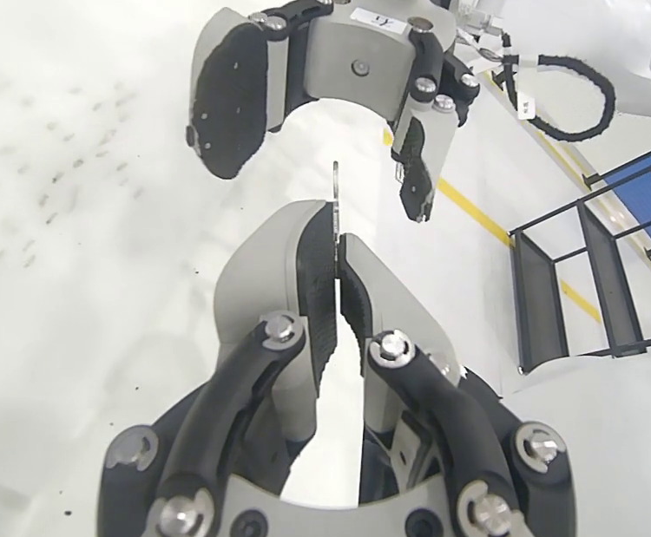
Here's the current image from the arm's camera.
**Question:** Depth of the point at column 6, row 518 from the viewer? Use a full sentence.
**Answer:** Along the camera's viewing axis, the point at column 6, row 518 is 0.168 m out.

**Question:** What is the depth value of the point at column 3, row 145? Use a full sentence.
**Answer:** The point at column 3, row 145 is at a depth of 0.208 m.

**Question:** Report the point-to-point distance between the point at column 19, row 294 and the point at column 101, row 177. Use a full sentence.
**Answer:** The point at column 101, row 177 lies at a distance from the point at column 19, row 294 of about 0.078 m.

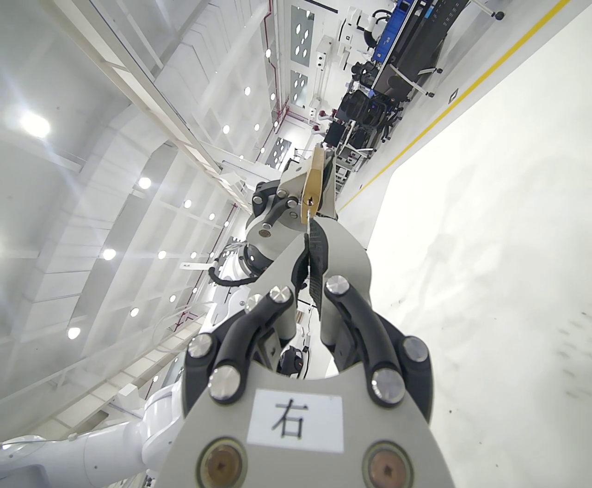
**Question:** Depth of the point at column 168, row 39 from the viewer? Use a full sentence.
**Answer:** Along the camera's viewing axis, the point at column 168, row 39 is 3.477 m out.

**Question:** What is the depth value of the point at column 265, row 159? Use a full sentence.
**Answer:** The point at column 265, row 159 is at a depth of 7.039 m.

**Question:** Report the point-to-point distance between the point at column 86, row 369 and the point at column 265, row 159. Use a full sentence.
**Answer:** The point at column 265, row 159 lies at a distance from the point at column 86, row 369 of about 6.794 m.

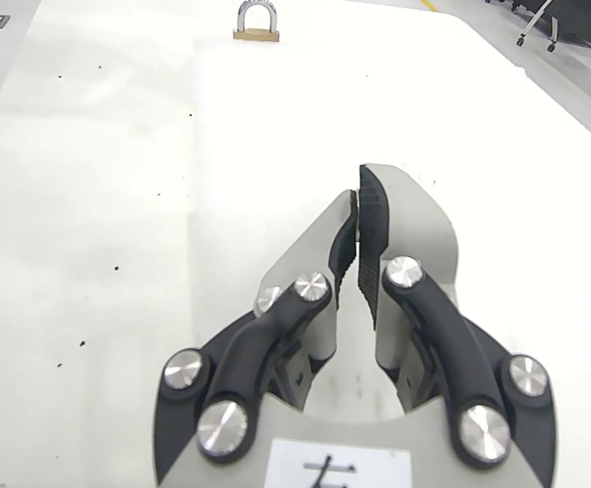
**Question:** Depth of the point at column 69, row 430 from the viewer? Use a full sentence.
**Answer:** Along the camera's viewing axis, the point at column 69, row 430 is 0.169 m out.

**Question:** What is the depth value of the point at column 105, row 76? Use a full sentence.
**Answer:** The point at column 105, row 76 is at a depth of 0.310 m.

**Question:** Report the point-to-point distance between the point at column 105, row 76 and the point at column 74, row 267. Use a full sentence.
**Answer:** The point at column 74, row 267 lies at a distance from the point at column 105, row 76 of about 0.193 m.

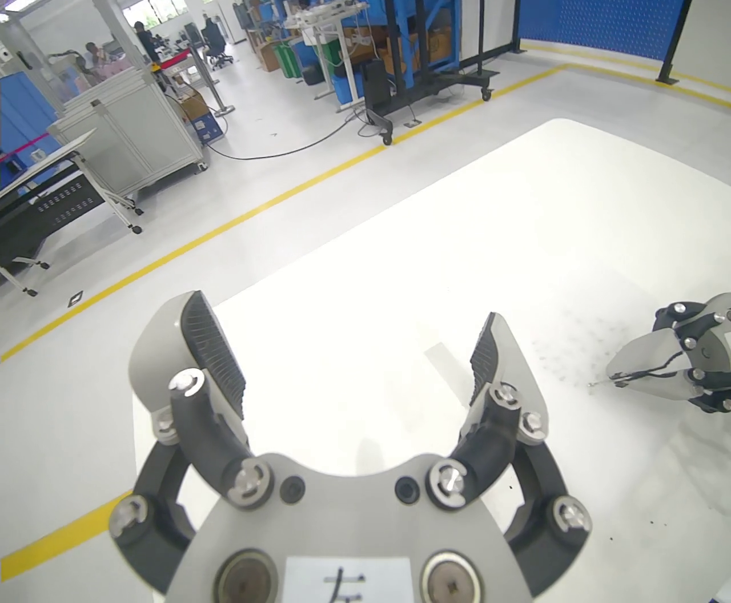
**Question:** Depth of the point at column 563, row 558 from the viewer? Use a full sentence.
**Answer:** Along the camera's viewing axis, the point at column 563, row 558 is 0.056 m out.

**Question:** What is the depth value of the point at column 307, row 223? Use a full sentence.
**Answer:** The point at column 307, row 223 is at a depth of 1.698 m.

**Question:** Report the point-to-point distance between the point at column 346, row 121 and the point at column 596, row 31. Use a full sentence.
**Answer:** The point at column 596, row 31 lies at a distance from the point at column 346, row 121 of about 2.271 m.

